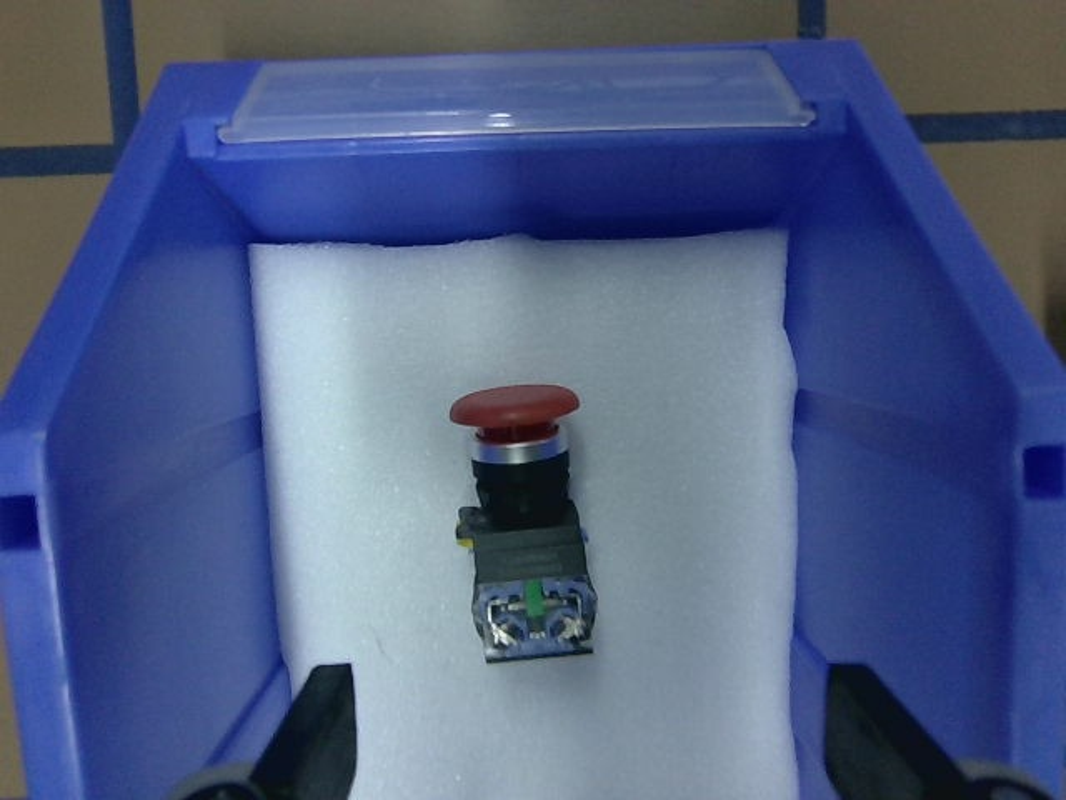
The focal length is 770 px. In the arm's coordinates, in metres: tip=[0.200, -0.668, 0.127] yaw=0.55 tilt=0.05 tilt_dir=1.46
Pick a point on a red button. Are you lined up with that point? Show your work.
Red button: pixel (520, 517)
Where the gripper would land: (573, 579)
Gap right in the image ≈ -0.016 m
Gap up in the image ≈ 0.018 m
Image right, in the arm's axes = (cos(yaw), sin(yaw)) = (cos(0.55), sin(0.55)) = (0.853, 0.523)
Image up, in the arm's axes = (-sin(yaw), cos(yaw)) = (-0.523, 0.853)
Move = gap right · image right + gap up · image up = -0.016 · (0.853, 0.523) + 0.018 · (-0.523, 0.853) = (-0.023, 0.007) m
Target = tip + move = (0.200, -0.668) + (-0.023, 0.007) = (0.177, -0.661) m
Distance to move = √((-0.023)² + 0.007²) = 0.024 m
Lined up (within 0.02 m)? 0.024 ≥ 0.02, so no
